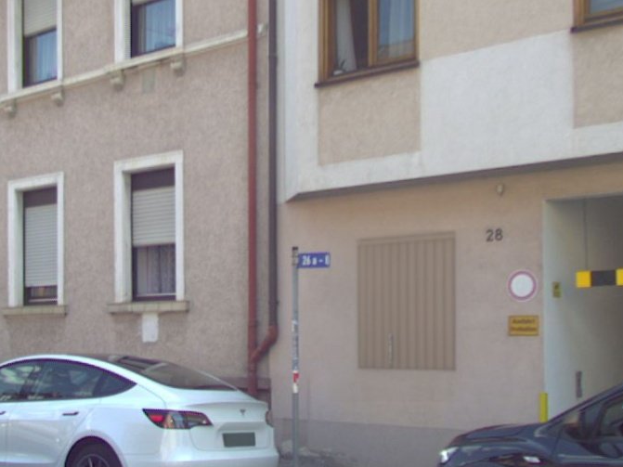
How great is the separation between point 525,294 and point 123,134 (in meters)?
6.08

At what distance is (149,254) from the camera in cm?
1339

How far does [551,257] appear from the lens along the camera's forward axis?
984cm

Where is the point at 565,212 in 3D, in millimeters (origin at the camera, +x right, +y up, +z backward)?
(2611, 193, -10330)

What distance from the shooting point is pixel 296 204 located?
11.3 meters

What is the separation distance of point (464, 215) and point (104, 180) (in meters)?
5.43

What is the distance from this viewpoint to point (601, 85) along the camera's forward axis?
360 inches

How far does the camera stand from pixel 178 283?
1282cm

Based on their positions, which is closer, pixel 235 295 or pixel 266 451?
pixel 266 451

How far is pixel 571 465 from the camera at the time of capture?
18.3ft

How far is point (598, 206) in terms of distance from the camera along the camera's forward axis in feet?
37.1

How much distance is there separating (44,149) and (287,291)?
196 inches

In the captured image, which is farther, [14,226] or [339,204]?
[14,226]

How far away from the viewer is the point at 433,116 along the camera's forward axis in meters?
9.99

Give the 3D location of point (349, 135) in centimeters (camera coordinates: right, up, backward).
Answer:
(38, 103, -1050)

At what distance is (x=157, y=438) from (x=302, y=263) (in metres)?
4.30

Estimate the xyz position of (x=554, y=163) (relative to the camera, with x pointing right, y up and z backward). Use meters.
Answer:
(2.35, 0.64, -9.74)

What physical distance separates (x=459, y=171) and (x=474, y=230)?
2.13 feet

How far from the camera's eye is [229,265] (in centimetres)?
1181

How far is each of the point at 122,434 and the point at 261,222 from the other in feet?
15.3

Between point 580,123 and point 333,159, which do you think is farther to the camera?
point 333,159

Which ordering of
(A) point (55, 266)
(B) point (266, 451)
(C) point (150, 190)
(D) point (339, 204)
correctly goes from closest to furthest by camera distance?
(B) point (266, 451) → (D) point (339, 204) → (C) point (150, 190) → (A) point (55, 266)

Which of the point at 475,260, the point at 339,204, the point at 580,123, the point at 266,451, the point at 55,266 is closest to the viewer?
the point at 266,451
